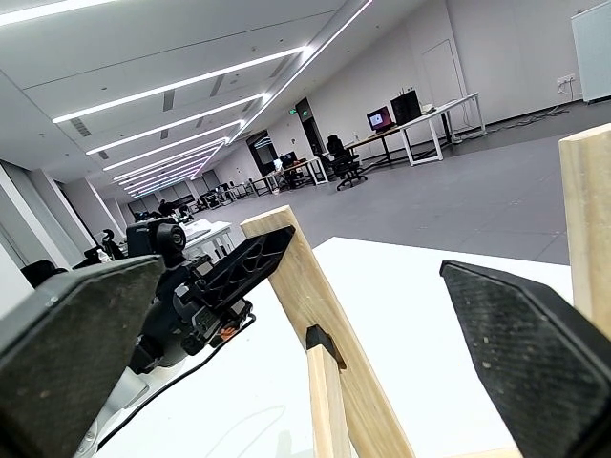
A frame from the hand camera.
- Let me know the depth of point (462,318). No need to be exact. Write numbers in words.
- Eighty-six millimetres.
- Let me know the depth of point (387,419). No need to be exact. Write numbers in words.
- One hundred seventy-eight millimetres.
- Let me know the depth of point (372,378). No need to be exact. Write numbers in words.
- One hundred seventy-six millimetres.
